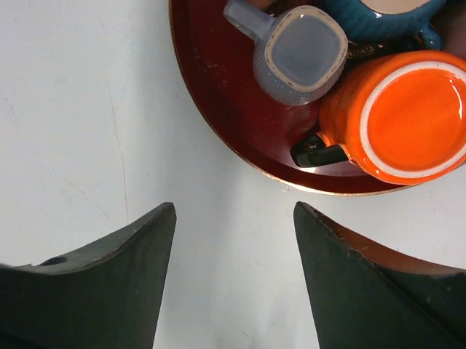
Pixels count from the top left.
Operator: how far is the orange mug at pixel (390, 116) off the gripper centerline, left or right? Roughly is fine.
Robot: right: 9 centimetres
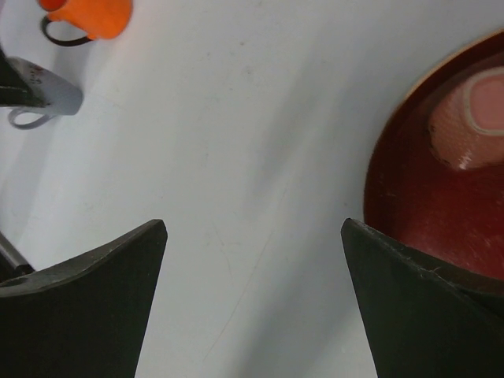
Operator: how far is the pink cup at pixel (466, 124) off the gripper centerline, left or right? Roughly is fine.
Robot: right: 14 centimetres
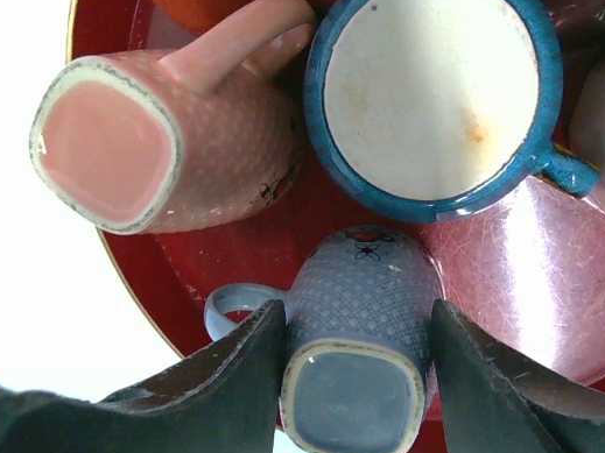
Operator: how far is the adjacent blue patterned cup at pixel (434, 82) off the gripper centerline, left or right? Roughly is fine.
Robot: right: 2 centimetres
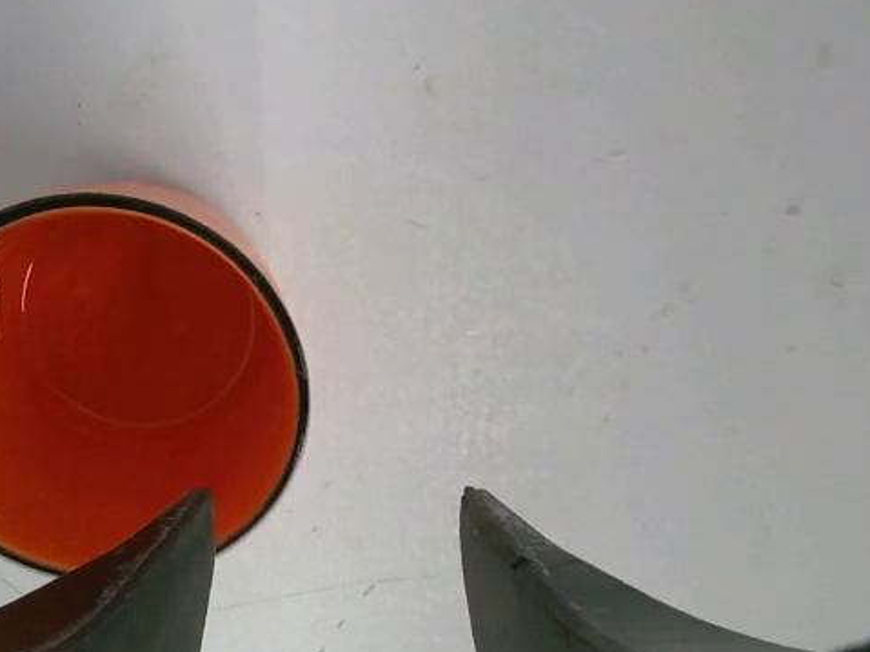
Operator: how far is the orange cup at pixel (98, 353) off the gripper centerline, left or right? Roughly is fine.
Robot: left: 8 centimetres
